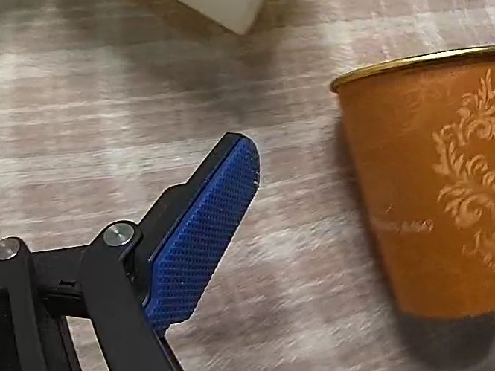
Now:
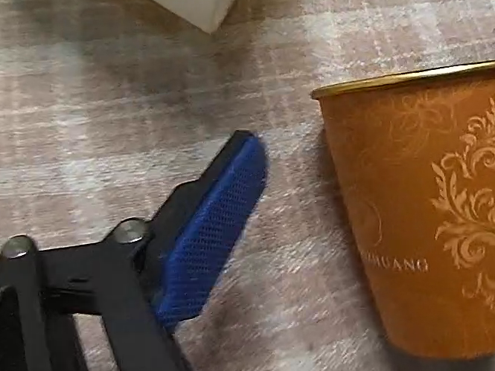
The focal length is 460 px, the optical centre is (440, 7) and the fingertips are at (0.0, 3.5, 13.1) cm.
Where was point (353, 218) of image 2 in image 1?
[367, 193]
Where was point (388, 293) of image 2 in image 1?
[397, 258]
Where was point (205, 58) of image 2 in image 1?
[234, 60]
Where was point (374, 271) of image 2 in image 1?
[385, 238]
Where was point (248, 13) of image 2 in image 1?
[271, 21]
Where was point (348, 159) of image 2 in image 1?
[361, 137]
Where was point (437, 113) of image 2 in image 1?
[435, 91]
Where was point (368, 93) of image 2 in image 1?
[376, 77]
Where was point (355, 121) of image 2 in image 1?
[366, 102]
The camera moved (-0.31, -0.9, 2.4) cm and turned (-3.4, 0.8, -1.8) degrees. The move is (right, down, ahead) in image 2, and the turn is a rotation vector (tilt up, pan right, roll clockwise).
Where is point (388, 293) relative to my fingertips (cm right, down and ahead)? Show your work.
In image 1: (397, 258)
Lens distortion: too large to triangulate
Depth by eye ≈ 11.2 cm
Right of the camera ≈ -1.5 cm
Down from the camera ≈ 8.1 cm
Offset = (right, down, depth) - fingertips = (-1.5, 8.1, 11.2) - (0.0, 3.5, 13.1) = (-1.5, 4.6, -1.9) cm
If I closed now, would that point be between the fingertips? no
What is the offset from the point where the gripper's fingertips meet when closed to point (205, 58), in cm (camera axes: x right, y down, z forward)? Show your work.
In image 1: (234, 60)
Lens distortion: significant, but it mostly cancels in the depth
With the camera's turn undone = (234, 60) rotated by (3.4, -0.8, 1.8) degrees = (226, 26)
Disparity in y = 26 - 58 = -32 px
Pixels from centre = 26 - 7 = 19 px
Depth = (focal length * move down - pixels from centre * move ahead) / disparity = (460 * (-0.9) - 19 * 2.4) / (-32) = (-414 - 45.6) / (-32) = -459.6 / (-32) = 14.4 cm
Right of the camera ≈ -8.2 cm
Down from the camera ≈ 1.8 cm
Offset = (right, down, depth) - fingertips = (-8.2, 1.8, 14.4) - (0.0, 3.5, 13.1) = (-8.2, -1.7, 1.3) cm
If I closed now, would that point be between the fingertips? no
